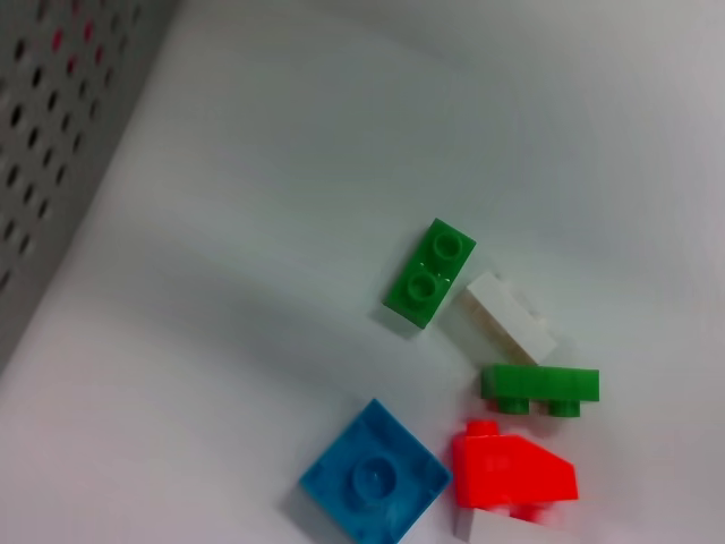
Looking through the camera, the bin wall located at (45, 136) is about one hundred sixty-three millimetres away.
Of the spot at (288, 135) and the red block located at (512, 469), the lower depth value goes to the red block located at (512, 469).
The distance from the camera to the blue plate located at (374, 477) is one hundred ninety-six millimetres.
